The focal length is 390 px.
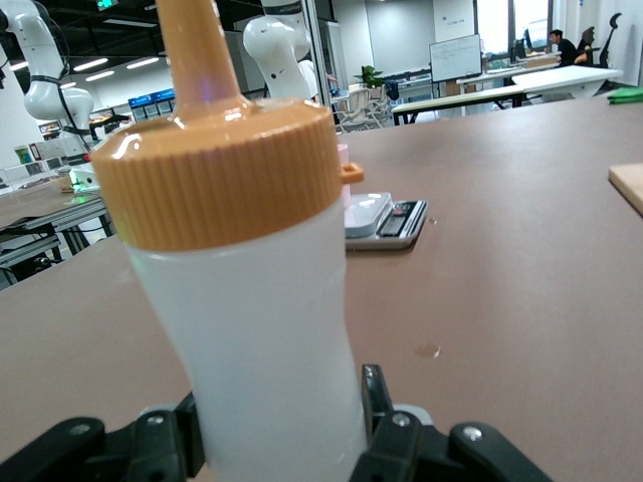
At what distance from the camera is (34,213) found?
4.484 ft

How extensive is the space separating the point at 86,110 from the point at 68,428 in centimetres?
180.1

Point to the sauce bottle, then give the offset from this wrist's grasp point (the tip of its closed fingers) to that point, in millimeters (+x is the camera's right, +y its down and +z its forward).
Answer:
[252,302], offset (-6, -45, -70)

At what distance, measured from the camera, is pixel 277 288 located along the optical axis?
0.10 metres

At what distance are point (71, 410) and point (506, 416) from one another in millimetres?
325

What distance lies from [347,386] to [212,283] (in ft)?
0.19

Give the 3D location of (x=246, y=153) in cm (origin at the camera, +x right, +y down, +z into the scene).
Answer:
(-1.6, -1.9, 8.1)

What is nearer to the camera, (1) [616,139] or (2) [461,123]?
(1) [616,139]

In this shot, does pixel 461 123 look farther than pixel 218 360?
Yes

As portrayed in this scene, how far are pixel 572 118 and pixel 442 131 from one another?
377mm

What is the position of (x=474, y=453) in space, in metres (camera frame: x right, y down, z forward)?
(0.038, 0.054, 0.098)

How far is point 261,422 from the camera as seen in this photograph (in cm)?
10.9

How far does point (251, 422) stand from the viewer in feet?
0.36

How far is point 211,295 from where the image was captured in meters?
0.09

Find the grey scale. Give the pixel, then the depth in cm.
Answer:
(387, 220), 53.3 cm

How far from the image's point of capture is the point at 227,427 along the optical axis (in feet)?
0.37

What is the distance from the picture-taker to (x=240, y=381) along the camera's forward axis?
0.10m

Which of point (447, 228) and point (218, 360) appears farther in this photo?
point (447, 228)

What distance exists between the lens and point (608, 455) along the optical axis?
0.654 ft
